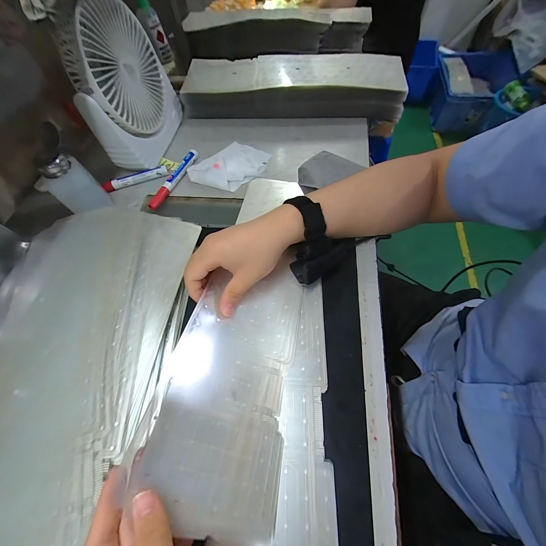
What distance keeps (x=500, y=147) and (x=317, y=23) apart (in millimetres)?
495

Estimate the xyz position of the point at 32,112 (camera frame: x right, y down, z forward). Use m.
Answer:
(-0.492, -0.328, 0.486)

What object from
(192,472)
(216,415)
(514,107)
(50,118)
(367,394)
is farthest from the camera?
(514,107)

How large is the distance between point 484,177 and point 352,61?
374 millimetres

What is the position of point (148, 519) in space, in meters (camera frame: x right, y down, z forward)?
(-0.089, 0.175, 0.169)

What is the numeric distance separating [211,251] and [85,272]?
16.7 cm

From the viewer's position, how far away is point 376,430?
23.9 centimetres

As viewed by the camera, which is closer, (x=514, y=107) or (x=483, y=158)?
(x=483, y=158)

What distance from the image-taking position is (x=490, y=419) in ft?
0.88

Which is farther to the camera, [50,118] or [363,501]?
[50,118]

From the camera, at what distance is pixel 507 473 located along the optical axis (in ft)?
0.83

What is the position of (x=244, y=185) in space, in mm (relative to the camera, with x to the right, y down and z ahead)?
(-50, -152, 414)

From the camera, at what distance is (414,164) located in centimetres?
30.1

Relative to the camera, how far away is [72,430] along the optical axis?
217 mm

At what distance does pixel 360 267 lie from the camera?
1.055 ft

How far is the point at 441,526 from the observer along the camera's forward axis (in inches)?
13.06

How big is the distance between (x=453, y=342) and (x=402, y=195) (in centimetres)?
25.5

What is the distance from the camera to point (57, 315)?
264 millimetres

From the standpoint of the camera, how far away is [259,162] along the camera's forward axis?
42.9 cm

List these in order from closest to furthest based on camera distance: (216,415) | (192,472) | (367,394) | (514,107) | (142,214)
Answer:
(192,472) < (216,415) < (367,394) < (142,214) < (514,107)

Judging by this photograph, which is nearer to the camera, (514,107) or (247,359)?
(247,359)

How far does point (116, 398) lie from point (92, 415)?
0.02 meters

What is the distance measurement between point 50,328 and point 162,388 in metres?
0.15
